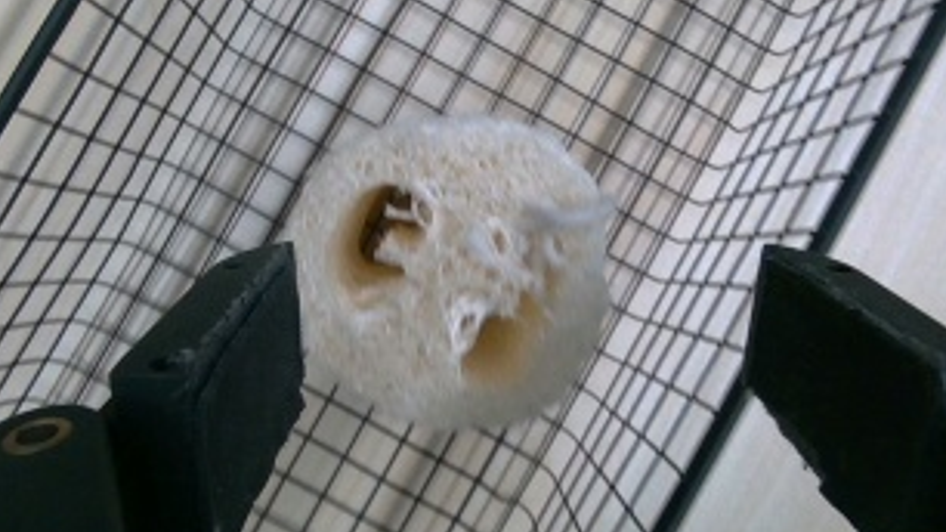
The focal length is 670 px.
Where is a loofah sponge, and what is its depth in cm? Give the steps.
Position in the image: (446, 224)
Opposite edges: (448, 119), (448, 425)
Span in the image = 425 - 119 = 306 px
Actual span ~ 5.7 cm
Depth = focal length * actual span / span in the image = 670 * 5.7 / 306 = 12.5 cm
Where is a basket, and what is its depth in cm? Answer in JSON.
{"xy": [697, 20], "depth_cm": 20.5}
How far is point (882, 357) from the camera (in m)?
0.073
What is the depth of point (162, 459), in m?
0.066
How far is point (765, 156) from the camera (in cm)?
20.4
